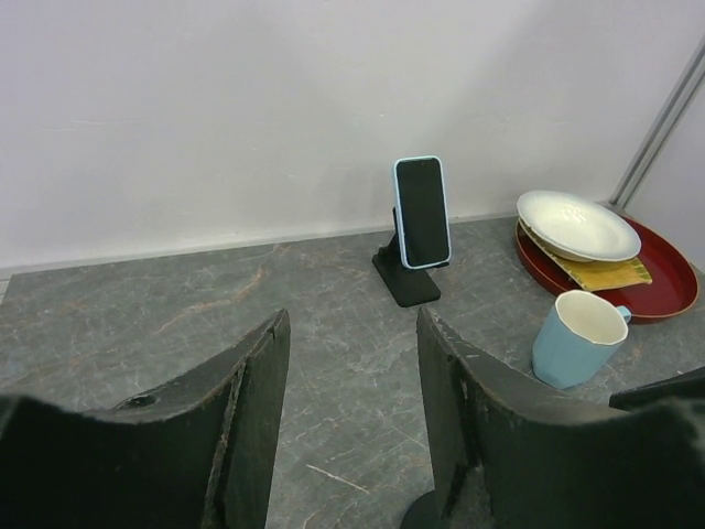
Q: Looking at this picture, how long is the phone at [422, 212], in inches?
A: It's 5.9 in long.
Q: Say the depth of the phone at [422, 212]. Measure in inches.
A: Maybe 23.3 in.
Q: Work out which of the small black wedge stand at [412, 287] and the light blue cup at [584, 330] is closer to the camera.
A: The light blue cup, I think.
